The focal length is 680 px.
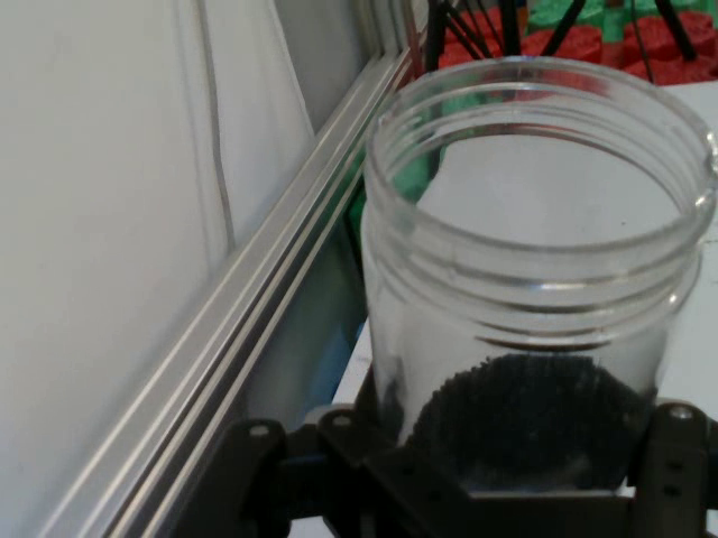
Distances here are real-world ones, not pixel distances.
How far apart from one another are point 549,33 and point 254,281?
667 mm

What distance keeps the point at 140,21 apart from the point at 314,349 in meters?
0.47

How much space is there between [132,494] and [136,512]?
1.3 centimetres

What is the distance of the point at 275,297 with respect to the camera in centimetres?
65.8

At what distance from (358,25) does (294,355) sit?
51.7cm

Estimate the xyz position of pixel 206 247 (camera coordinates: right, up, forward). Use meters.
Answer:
(-0.157, 0.022, 0.700)

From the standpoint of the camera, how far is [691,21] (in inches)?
37.66

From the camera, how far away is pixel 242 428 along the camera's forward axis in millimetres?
139

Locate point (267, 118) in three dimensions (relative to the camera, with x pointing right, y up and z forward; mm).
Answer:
(-109, 179, 804)

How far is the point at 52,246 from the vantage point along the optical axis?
0.53 metres

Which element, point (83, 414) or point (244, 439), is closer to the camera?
point (244, 439)

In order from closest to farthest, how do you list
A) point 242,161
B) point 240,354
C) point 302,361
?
point 240,354 → point 242,161 → point 302,361

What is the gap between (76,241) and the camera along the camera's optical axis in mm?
547

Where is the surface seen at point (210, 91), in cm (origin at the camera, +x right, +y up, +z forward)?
(-15.4, 18.3, 70.2)

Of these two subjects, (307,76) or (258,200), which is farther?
(307,76)

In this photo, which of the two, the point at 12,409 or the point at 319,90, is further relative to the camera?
the point at 319,90

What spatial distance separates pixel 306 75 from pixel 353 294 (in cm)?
33.4

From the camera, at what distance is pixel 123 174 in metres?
0.59

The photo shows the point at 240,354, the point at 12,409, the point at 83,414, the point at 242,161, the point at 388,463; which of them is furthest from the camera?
the point at 242,161

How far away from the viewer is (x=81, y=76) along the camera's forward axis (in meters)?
0.55

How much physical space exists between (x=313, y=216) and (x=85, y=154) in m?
0.26

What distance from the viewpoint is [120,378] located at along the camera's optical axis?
1.926 ft

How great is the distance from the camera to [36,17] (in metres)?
0.51
